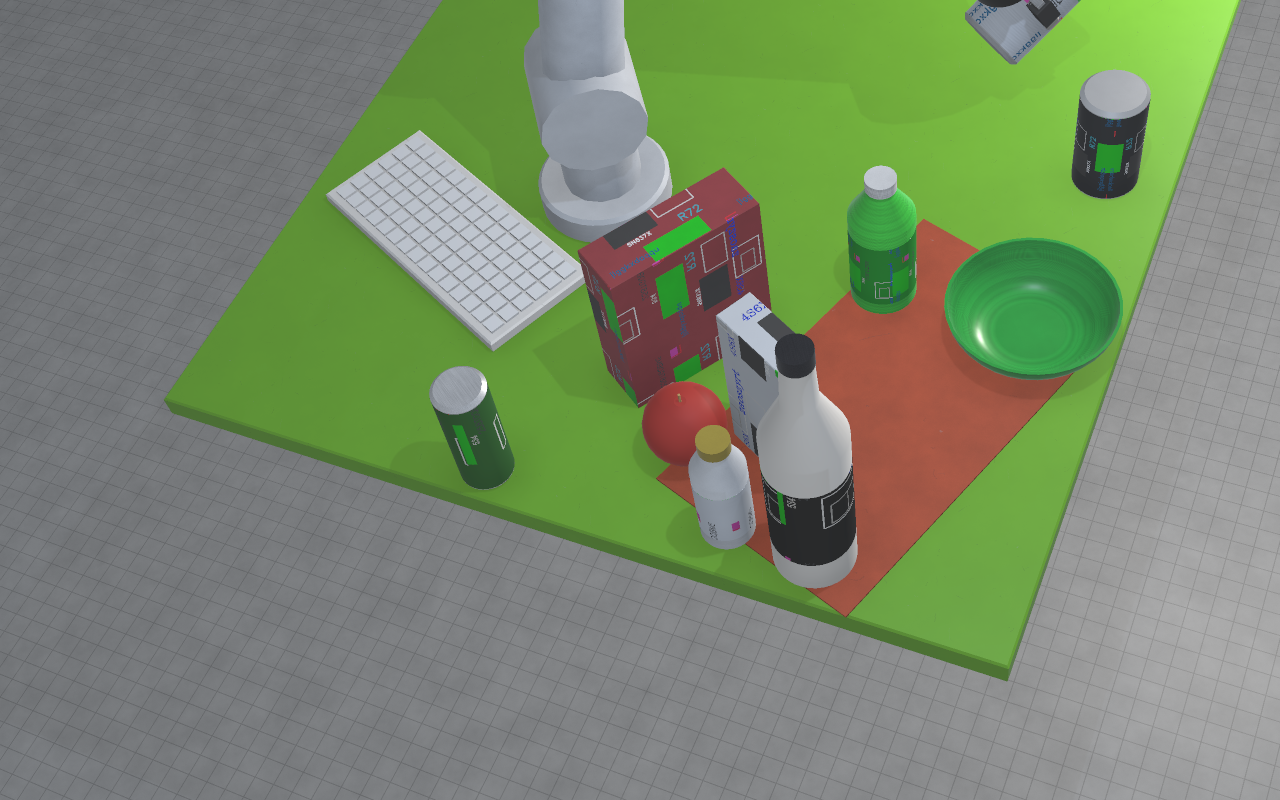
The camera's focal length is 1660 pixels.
[request] Report the depth value at the bowl at pixel [1033, 308]. In m, please. Format: JSON
[reply] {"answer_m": 1.61}
[request] Tell me the distance from the viewpoint to pixel [1175, 63]. In m, please. Format: JSON
[reply] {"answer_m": 1.78}
[request] Could you check if the keyboard at pixel [458, 239] is closer to the camera than 0.8 metres? Format: JSON
[reply] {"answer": false}
[request] Can you tell if pixel [1010, 375] is more than 3 metres away from the camera? Format: JSON
[reply] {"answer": false}
[request] The bottle at pixel [882, 244] or pixel [381, 175]: which one is nearer the camera? Format: JSON
[reply] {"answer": "bottle at pixel [882, 244]"}
[request] Which one is less deep in the scene, pixel [35, 566] or pixel [489, 304]? Format: JSON
[reply] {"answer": "pixel [489, 304]"}
